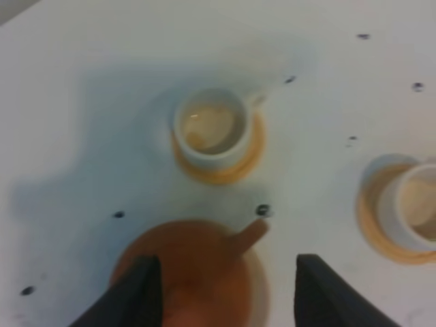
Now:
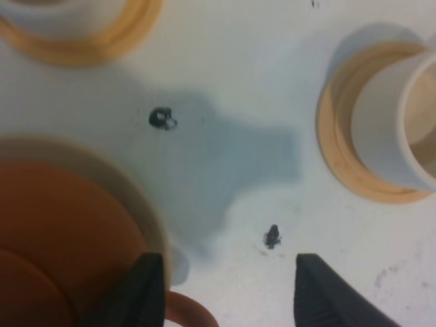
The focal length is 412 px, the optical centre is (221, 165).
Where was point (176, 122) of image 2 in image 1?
[272, 212]
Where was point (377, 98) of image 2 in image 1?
[387, 195]
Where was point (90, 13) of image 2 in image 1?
[232, 157]
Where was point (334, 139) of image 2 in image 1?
[368, 222]
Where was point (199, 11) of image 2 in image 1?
[283, 153]
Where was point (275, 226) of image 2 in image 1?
hidden
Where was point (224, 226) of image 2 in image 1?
hidden
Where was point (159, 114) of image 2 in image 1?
[261, 208]
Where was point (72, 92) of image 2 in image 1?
[216, 197]
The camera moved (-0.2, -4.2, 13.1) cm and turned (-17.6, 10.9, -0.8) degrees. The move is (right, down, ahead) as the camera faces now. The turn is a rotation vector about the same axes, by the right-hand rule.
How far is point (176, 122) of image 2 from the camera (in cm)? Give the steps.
Match in image 1: (272, 212)
Lens distortion: small
Without the rotation = (272, 212) rotated by (17.6, -10.9, 0.8) degrees = (193, 84)
Disparity in y = 84 - 122 = -38 px
Pixels from centre = 84 - 165 = -81 px
Depth = (focal length × move down - pixels from centre × move ahead) / disparity = (412 × (-4.2) - (-81) × 13.1) / (-38) = (-1730.4 - (-1061.1)) / (-38) = -669.3 / (-38) = 17.6 cm
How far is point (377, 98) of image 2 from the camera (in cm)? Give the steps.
Match in image 1: (387, 195)
Lens distortion: small
Without the rotation = (387, 195) rotated by (17.6, -10.9, 0.8) degrees = (304, 70)
Disparity in x = 304 - 377 = -73 px
Pixels from centre = 304 - 221 = 83 px
Depth = (focal length × move right - pixels from centre × move ahead) / disparity = (412 × (-0.2) - 83 × 13.1) / (-73) = (-82.4 - 1087.3) / (-73) = -1169.7 / (-73) = 16.0 cm
